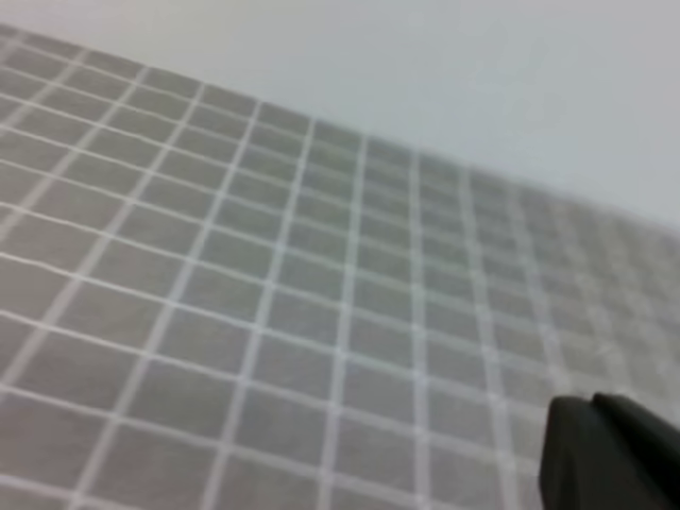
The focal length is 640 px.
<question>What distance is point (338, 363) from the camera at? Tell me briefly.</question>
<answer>I'd estimate 34.4 centimetres.</answer>
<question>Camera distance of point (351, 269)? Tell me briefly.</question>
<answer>The depth is 41.3 centimetres.</answer>
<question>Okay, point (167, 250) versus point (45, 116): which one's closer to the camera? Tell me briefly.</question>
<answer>It looks like point (167, 250) is nearer.</answer>
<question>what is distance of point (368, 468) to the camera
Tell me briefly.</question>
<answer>29.8 centimetres or so.</answer>
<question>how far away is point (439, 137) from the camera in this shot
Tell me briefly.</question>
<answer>Looks like 57.2 centimetres.</answer>
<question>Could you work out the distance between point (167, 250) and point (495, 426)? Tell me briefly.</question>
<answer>Somewhere around 20.6 centimetres.</answer>
